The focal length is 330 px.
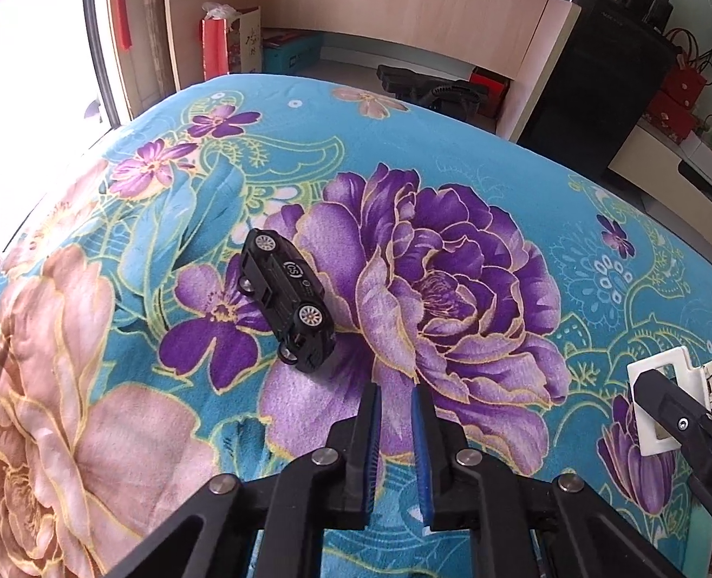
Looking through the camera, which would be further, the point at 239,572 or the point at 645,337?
the point at 645,337

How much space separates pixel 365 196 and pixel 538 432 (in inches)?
7.21

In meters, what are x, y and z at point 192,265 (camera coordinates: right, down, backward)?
(-0.095, -0.014, -0.177)

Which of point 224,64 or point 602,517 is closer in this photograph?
point 602,517

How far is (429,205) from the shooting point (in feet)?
0.74

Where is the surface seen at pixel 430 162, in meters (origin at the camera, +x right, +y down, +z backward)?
(0.058, -0.104, -0.251)

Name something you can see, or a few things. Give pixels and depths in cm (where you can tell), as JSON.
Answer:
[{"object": "black toy car", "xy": [289, 298], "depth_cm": 14.5}, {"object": "blanket", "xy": [441, 206], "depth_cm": 22.5}, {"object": "wooden desk", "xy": [386, 0]}, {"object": "black cabinet", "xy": [598, 103], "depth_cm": 76.8}]

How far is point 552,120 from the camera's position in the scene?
91.3 cm

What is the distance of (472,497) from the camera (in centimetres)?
6.2

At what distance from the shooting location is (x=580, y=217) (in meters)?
0.23

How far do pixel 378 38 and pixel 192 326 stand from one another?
4.508 feet

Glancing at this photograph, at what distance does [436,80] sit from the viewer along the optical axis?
994 mm

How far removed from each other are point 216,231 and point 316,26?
4.588 ft

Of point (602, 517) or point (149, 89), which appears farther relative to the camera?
point (149, 89)

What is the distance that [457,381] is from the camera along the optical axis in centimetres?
16.0

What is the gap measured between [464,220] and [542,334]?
0.10 meters

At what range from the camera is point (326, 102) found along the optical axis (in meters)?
0.29

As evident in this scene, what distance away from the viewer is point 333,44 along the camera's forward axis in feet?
4.24
